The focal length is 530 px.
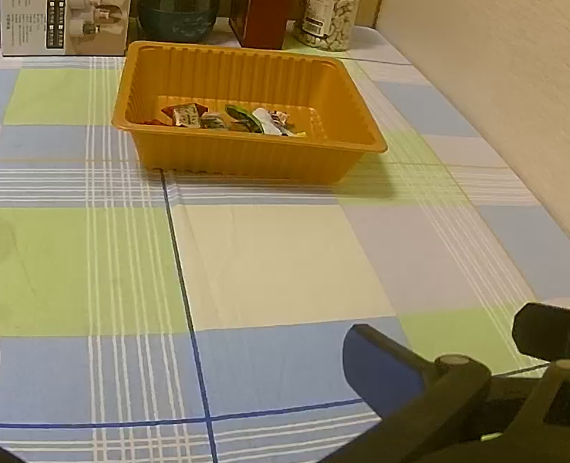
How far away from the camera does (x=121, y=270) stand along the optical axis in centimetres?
41.8

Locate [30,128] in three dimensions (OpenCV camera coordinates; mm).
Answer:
(-278, -113, 529)

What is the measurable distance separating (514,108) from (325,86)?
0.27m

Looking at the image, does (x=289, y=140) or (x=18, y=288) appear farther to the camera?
(x=289, y=140)

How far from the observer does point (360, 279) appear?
1.538 ft

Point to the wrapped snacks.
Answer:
[232,119]

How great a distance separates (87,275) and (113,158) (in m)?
0.17

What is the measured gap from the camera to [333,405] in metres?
0.37

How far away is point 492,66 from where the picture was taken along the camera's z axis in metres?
0.70

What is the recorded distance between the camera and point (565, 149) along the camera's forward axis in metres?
0.59

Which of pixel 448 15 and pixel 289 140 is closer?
pixel 289 140

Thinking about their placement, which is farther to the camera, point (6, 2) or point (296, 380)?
point (6, 2)

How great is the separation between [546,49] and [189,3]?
50.4cm

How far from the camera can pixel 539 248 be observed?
1.840 feet

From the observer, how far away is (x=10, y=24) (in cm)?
61.0

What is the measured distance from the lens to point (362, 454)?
7.1 cm

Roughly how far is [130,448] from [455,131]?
0.60 m

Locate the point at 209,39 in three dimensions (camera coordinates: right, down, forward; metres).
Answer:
(-0.111, -0.301, 0.790)
